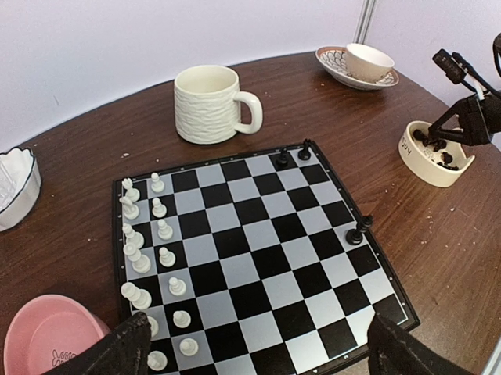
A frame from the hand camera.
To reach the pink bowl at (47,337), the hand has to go left.
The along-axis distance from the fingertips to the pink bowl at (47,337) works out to 4.1 cm.
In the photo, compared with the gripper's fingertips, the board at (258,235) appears higher.
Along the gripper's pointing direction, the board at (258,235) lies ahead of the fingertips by 16.7 cm.
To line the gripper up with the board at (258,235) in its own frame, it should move 0.2 cm left and 6.4 cm down.
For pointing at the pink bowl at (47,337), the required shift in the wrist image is down.
